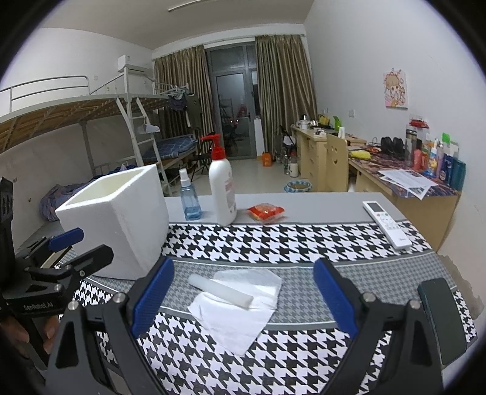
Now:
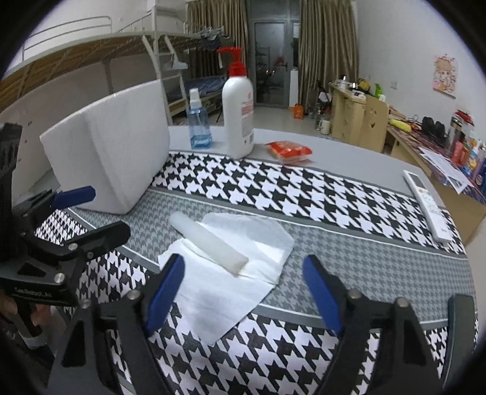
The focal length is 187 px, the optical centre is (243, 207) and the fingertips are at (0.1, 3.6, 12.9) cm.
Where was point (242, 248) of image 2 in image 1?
[247, 290]
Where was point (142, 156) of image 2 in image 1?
[152, 231]
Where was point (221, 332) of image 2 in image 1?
[247, 346]
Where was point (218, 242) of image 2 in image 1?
[229, 289]
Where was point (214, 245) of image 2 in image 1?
[227, 292]
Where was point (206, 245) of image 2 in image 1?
[221, 293]
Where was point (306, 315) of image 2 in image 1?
[300, 324]
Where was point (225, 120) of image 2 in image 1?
[213, 196]
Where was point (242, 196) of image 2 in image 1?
[238, 255]
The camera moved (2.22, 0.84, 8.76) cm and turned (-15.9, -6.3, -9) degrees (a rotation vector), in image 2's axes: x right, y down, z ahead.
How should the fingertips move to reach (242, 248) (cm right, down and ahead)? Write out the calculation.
Match in image 1: (247, 290)
Lens distortion: small
Corrected for the turn = (247, 290) rotated by (15.9, 6.3, 9) degrees = (258, 235)
Disparity in x = 258 − 242 = 16 px
Pixels from centre = 258 − 243 = 15 px
Depth = (focal length × move right − pixels from centre × move ahead) ÷ disparity = (187 × 2.22 − 15 × 8.76) ÷ 16 = (415.14 − 131.4) ÷ 16 = 283.74 ÷ 16 = 17.7 cm
Right of the camera = (x − centre x) × depth ÷ focal length = (242 − 243) × 17.7 ÷ 187 = -0.1 cm
Down from the camera = (y − centre y) × depth ÷ focal length = (248 − 207) × 17.7 ÷ 187 = 3.9 cm
From the fingertips = (right, down, depth) − fingertips = (-0.1, 3.9, 17.7) − (0.1, 3.6, 12.9) = (-0.2, 0.3, 4.8) cm
Between the fingers? no
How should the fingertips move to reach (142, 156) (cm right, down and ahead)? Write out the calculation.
Match in image 1: (152, 231)
Lens distortion: too large to triangulate
Estimated depth ≈ 24.8 cm
Right of the camera ≈ -15.5 cm
Down from the camera ≈ -7.8 cm
From the fingertips = (right, down, depth) − fingertips = (-15.5, -7.8, 24.8) − (0.1, 3.6, 12.9) = (-15.6, -11.4, 11.9) cm
Between the fingers? no
